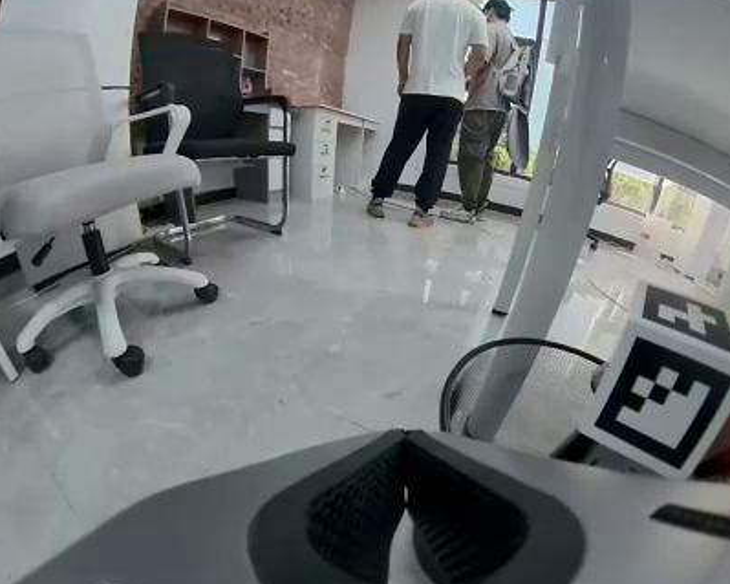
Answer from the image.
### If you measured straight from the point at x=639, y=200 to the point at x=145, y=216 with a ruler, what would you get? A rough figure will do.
Approximately 4.5 m

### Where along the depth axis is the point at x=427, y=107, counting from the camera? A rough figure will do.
Approximately 1.5 m

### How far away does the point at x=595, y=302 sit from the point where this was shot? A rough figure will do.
Approximately 1.0 m

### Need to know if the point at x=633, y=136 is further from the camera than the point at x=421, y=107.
No

